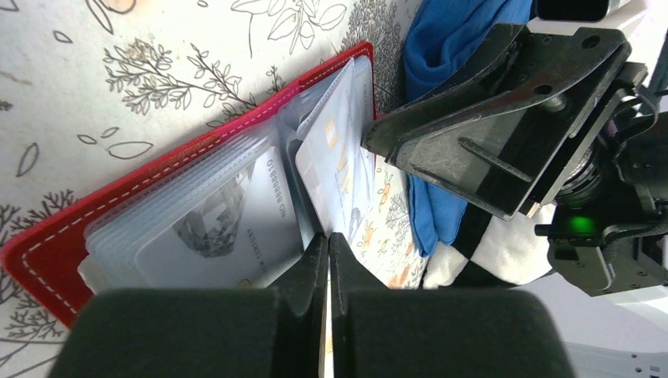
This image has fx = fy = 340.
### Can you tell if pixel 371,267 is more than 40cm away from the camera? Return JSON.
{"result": false}

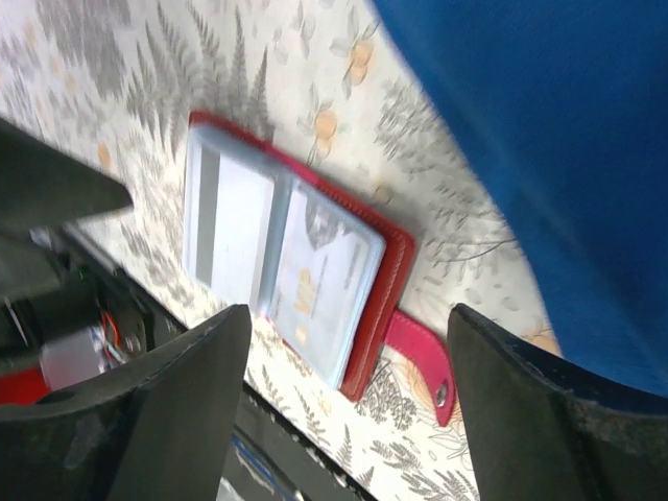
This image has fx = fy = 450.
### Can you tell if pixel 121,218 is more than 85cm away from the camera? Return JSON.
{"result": false}

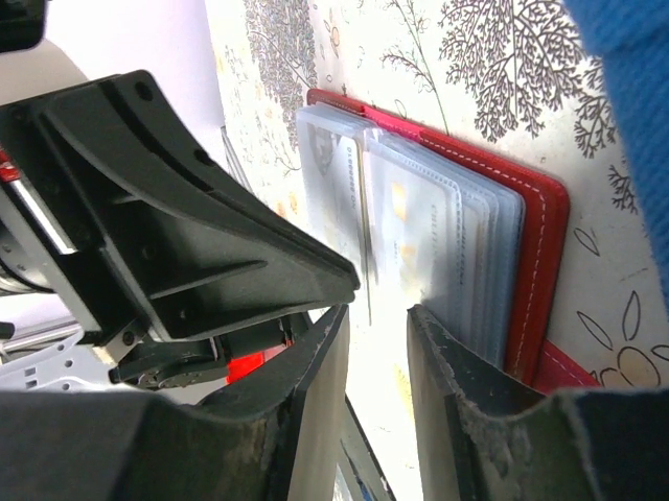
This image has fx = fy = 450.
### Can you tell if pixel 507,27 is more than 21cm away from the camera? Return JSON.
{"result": false}

